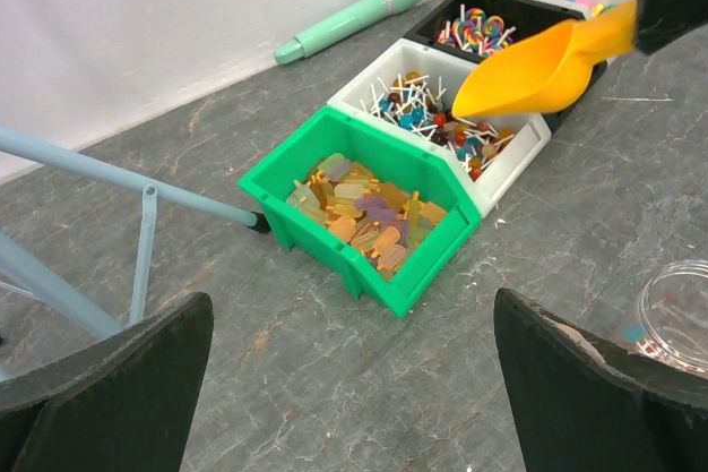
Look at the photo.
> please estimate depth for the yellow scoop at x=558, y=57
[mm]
331 mm
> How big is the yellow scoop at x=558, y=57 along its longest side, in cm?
14.0 cm
